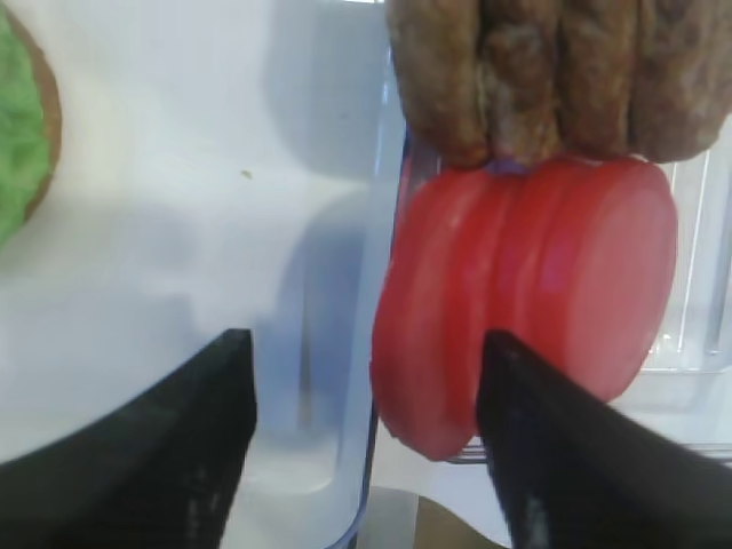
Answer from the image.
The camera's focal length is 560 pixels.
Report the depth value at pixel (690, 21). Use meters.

0.127 m

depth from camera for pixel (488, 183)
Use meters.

0.150 m

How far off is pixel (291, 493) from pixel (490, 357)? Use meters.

0.144 m

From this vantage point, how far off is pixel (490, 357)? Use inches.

4.7 in

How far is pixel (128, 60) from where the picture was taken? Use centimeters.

19.0 cm

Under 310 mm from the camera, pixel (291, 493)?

yes

